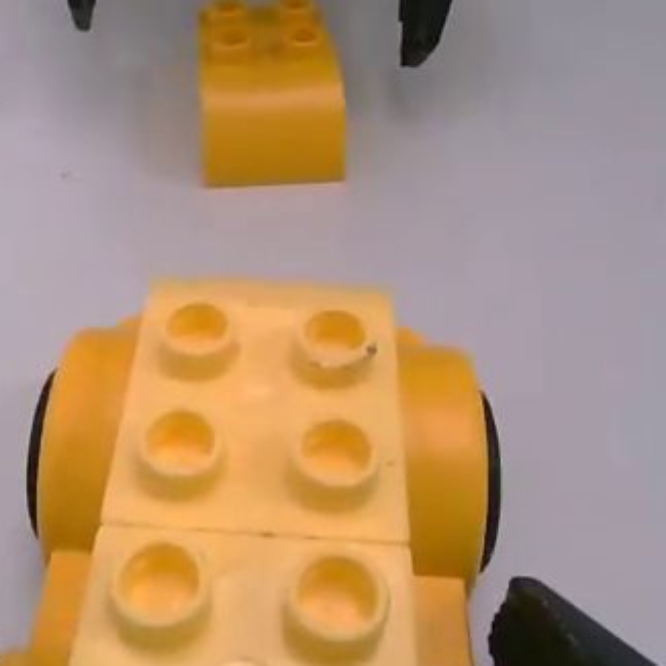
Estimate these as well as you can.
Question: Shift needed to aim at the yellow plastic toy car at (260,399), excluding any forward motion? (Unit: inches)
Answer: That's 0.1 in right and 1.0 in up.

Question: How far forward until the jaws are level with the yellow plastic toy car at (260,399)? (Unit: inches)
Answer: Close to 0.3 in.

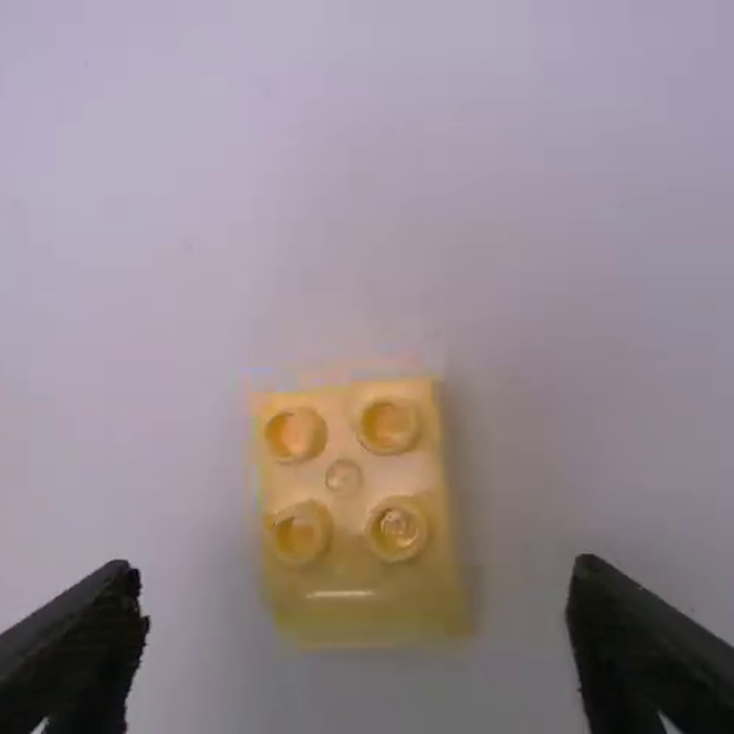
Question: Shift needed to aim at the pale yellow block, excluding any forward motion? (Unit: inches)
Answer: That's 0.0 in left and 0.4 in up.

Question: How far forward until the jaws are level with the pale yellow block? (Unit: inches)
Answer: Close to 0.3 in.

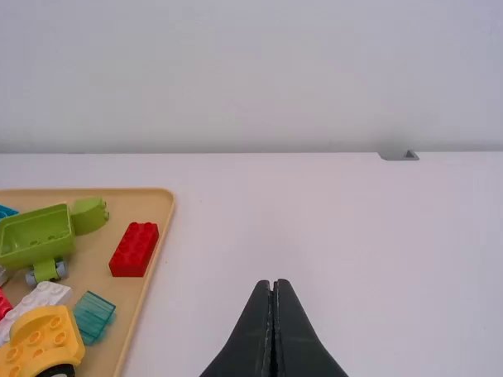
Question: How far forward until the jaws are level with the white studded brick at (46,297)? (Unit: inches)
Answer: Close to 5.9 in.

